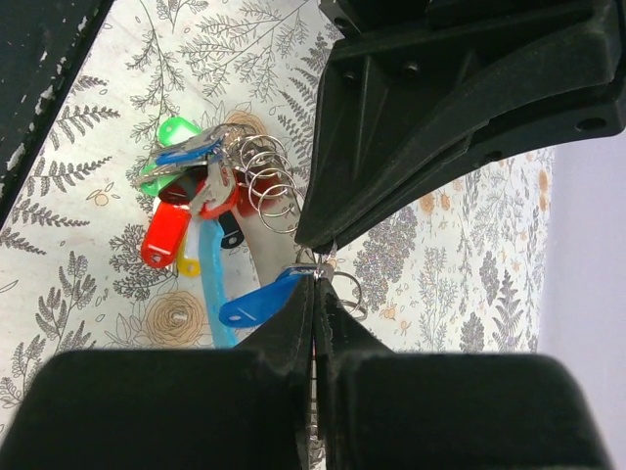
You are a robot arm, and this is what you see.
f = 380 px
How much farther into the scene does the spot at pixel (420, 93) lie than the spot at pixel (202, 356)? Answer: Around 103 mm
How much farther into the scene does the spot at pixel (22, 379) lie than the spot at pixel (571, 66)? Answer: Around 103 mm
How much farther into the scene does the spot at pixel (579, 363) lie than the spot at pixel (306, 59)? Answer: Around 252 mm
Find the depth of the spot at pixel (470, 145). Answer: Around 137 mm
